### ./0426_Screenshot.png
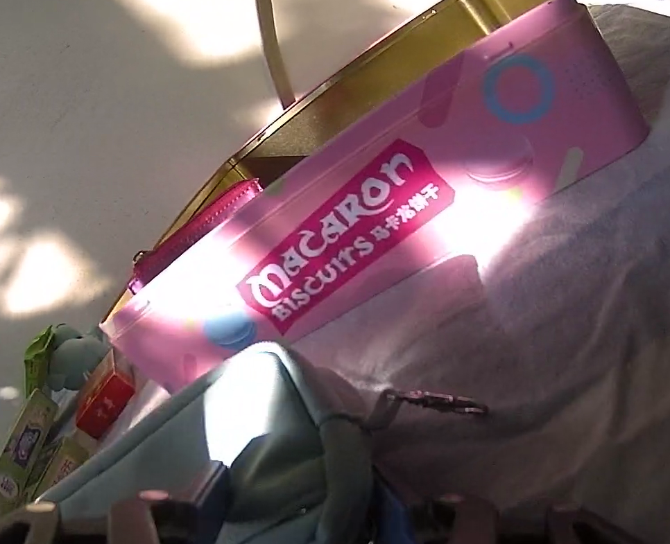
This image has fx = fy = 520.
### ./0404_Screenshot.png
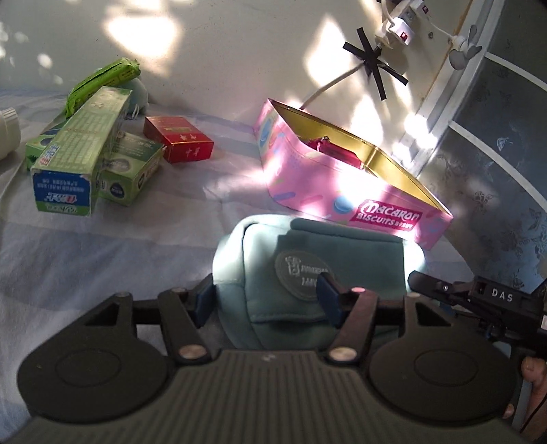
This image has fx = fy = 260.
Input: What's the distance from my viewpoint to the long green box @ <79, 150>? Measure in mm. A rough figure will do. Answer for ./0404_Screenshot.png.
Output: about 117 millimetres
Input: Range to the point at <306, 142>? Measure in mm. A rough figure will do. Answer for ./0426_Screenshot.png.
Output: about 507 millimetres
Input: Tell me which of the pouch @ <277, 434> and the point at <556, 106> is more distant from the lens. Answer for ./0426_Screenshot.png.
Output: the point at <556, 106>
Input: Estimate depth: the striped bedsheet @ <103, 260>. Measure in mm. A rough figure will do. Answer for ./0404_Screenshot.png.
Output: about 135 millimetres
